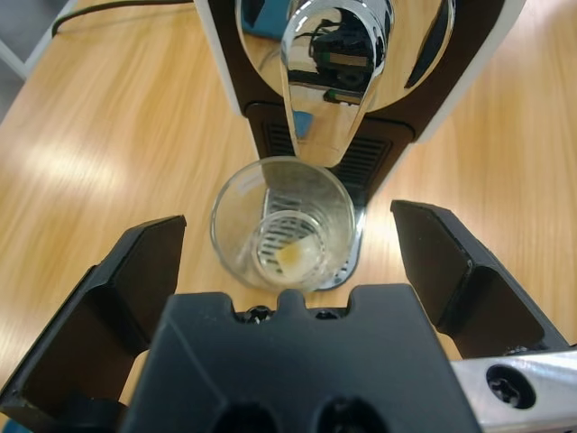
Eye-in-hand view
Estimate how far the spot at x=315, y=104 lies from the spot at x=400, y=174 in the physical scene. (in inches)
7.7 in
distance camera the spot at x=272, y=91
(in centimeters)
11.9 cm
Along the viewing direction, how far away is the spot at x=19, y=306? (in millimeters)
228 mm
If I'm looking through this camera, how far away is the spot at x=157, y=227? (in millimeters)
100 mm
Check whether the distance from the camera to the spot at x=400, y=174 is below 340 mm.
yes
